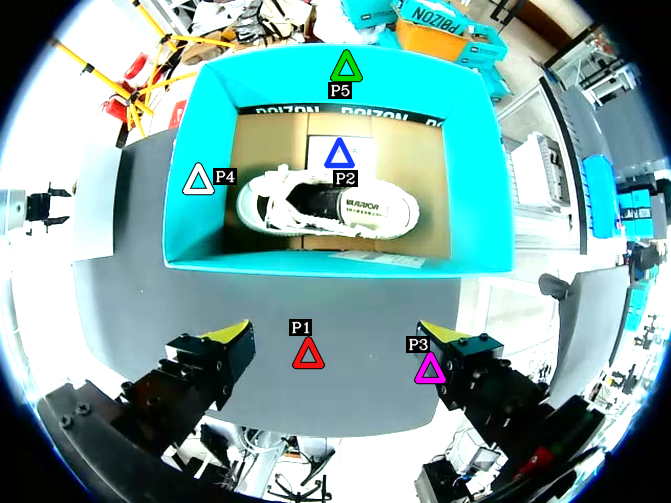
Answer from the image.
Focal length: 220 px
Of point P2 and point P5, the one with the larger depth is point P2.
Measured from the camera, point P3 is 9.1cm away.
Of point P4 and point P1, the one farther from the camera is point P1.
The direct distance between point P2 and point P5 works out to 15.1cm.
